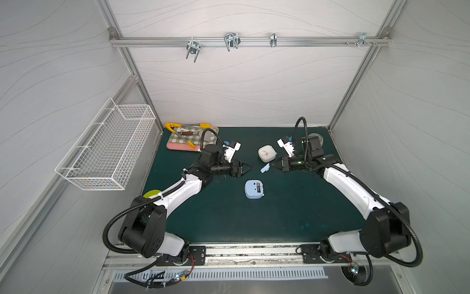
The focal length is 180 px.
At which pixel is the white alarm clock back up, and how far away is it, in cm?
(267, 153), 106.3 cm
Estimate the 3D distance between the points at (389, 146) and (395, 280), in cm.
54.3
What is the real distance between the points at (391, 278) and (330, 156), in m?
0.585
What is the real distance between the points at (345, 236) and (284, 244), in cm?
29.0
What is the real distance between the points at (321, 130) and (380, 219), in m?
0.922
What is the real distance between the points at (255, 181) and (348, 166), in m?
0.605
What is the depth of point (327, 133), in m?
1.235
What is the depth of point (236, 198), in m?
0.908
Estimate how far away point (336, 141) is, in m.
1.239
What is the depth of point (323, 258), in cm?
72.7
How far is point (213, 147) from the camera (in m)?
0.687
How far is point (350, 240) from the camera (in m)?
0.554
